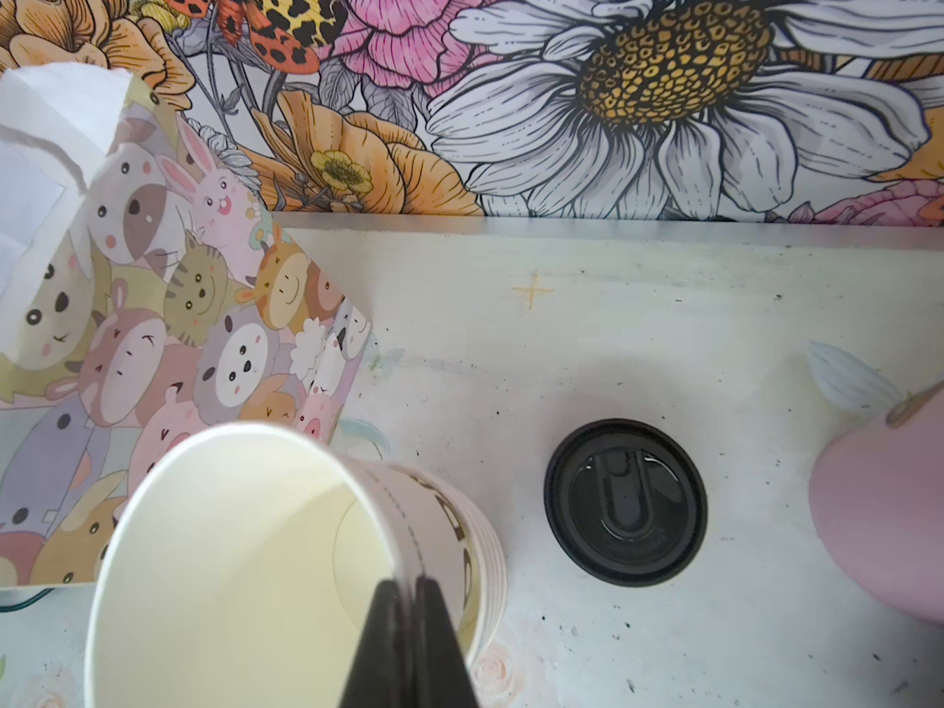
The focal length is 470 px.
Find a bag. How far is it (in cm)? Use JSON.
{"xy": [82, 304], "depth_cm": 19.3}
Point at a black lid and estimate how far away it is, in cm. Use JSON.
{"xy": [623, 494], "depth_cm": 27.2}
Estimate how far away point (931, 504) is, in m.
0.18
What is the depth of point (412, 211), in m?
0.49
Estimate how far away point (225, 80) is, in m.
0.40
